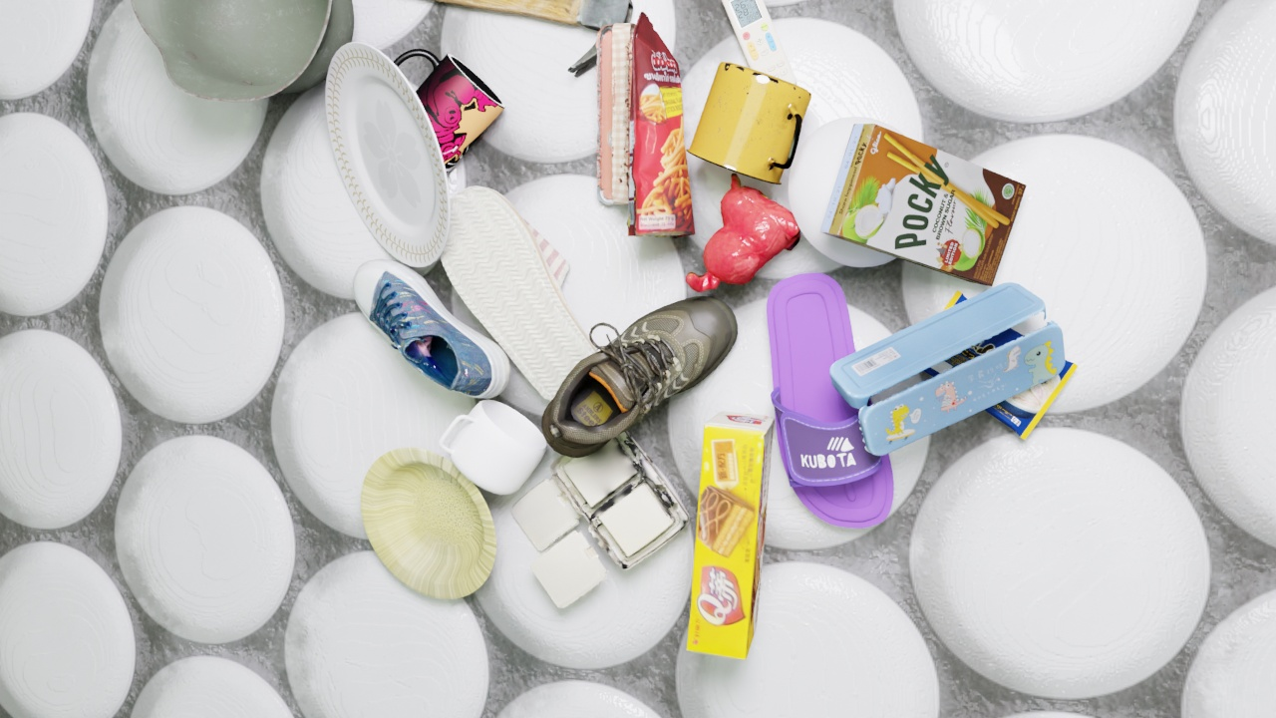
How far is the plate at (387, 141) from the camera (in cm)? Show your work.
Edges: (350, 42), (426, 269)
Physical size across the line of sight: about 25.9 cm
Size in pixels = sqrt((426 - 350)^2 + (269 - 42)^2) = 239 px
Focal length: about 910 px
Depth = focal length * physical size / size in pixels = 910 * 25.9 / 239 = 98.6 cm
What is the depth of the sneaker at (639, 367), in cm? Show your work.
Edges: (543, 435), (731, 308)
Physical size across the line of sight: about 22.7 cm
Size in pixels = sqrt((731 - 543)^2 + (435 - 308)^2) = 227 px
Depth = focal length * physical size / size in pixels = 910 * 22.7 / 227 = 91.0 cm
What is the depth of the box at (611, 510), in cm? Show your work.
Edges: (532, 569), (670, 485)
Physical size across the line of sight: about 17.8 cm
Size in pixels = sqrt((670 - 532)^2 + (569 - 485)^2) = 162 px
Depth = focal length * physical size / size in pixels = 910 * 17.8 / 162 = 100.0 cm
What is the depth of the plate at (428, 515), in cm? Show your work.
Edges: (428, 451), (429, 598)
Physical size across the line of sight: about 16.8 cm
Size in pixels = sqrt((429 - 428)^2 + (598 - 451)^2) = 147 px
Depth = focal length * physical size / size in pixels = 910 * 16.8 / 147 = 104.0 cm
